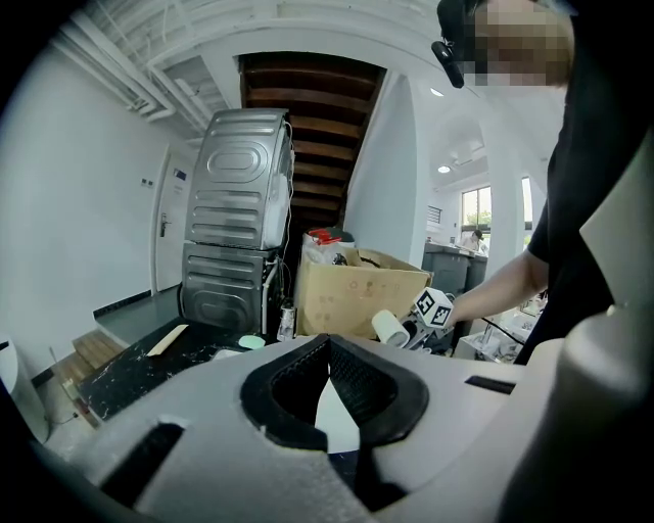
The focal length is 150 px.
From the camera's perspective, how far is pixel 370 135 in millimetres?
1568

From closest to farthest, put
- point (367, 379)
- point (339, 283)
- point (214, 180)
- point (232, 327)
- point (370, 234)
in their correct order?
1. point (367, 379)
2. point (339, 283)
3. point (214, 180)
4. point (232, 327)
5. point (370, 234)

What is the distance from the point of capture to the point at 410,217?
835mm

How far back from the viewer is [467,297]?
0.340 meters

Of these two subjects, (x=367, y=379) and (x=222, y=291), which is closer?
(x=367, y=379)

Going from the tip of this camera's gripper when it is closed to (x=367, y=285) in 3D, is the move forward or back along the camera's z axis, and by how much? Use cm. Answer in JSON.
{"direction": "forward", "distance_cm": 45.8}

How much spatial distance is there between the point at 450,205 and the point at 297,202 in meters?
4.283

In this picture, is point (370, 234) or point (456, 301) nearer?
point (456, 301)

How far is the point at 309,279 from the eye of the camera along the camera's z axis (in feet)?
1.782

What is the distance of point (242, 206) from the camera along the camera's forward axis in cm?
72.0

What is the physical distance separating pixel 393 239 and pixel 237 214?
3.178 feet

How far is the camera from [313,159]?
1715mm

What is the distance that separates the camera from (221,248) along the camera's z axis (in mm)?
724

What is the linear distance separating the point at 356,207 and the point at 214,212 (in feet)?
5.481

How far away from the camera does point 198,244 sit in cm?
70.4

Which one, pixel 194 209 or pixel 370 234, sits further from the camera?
pixel 370 234

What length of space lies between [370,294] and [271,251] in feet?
1.961

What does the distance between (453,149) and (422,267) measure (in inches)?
136.28

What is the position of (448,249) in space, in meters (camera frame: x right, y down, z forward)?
(0.860, -0.060, 0.936)

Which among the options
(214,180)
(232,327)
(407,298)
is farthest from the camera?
(232,327)

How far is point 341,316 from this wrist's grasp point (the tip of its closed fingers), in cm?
50.7

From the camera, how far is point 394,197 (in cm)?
101.6

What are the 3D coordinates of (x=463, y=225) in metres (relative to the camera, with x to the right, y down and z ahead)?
(3.835, -0.932, 3.475)

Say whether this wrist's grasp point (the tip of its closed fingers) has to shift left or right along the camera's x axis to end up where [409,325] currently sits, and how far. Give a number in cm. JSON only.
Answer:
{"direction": "right", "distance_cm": 24.2}

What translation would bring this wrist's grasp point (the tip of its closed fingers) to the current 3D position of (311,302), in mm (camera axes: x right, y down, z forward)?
(-68, 113, 450)

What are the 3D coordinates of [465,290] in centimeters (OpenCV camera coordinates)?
(120.5, 28.3, 106.8)

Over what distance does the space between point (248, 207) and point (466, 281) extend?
1.724 metres
